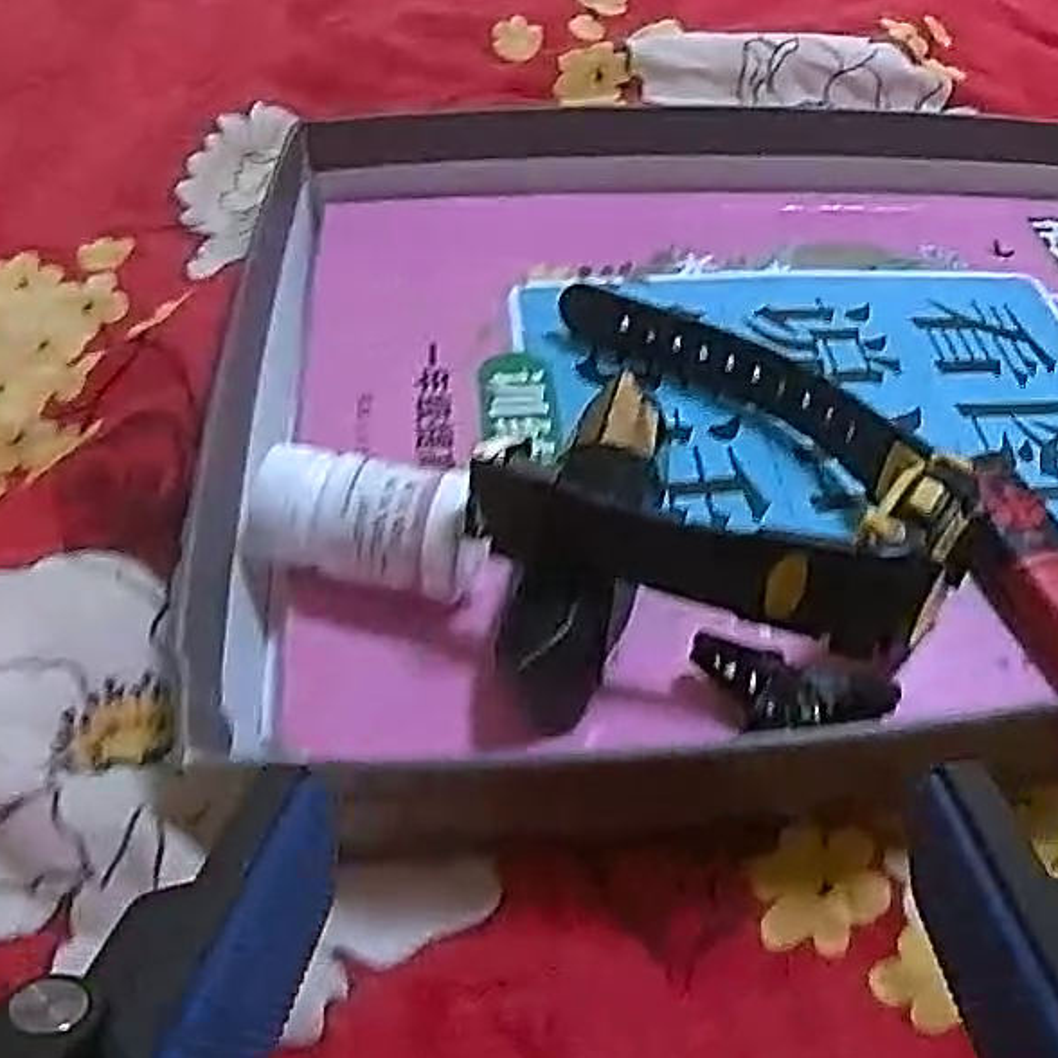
- Measuring x from the photo's centre, increasing to the right, is the shallow grey box seen at (833, 796)'s horizontal error negative or positive?
- Positive
- Suppose the shallow grey box seen at (833, 796) gets bumped leftward in the photo. Does that move it toward the centre?
- Yes
